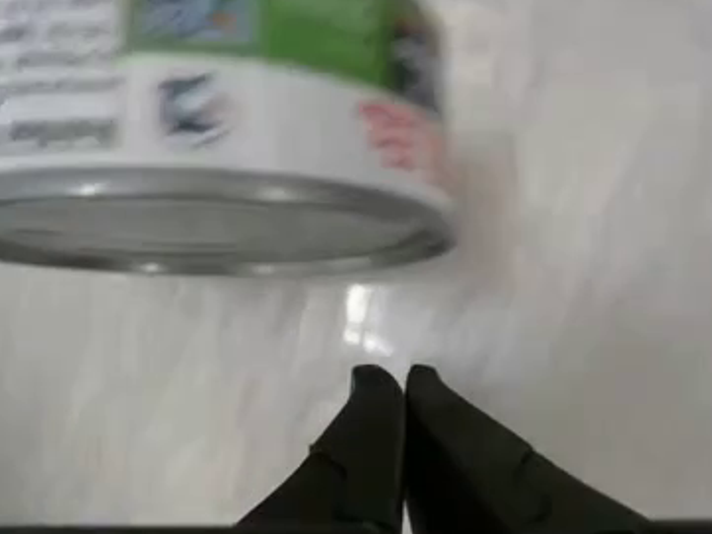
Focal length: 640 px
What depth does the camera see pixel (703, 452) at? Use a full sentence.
In camera coordinates, pixel (703, 452) has a depth of 0.127 metres.
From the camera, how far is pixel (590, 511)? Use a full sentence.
Along the camera's viewing axis, pixel (590, 511) is 0.060 metres out.
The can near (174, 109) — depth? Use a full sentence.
The photo places the can near (174, 109) at a depth of 0.064 metres.
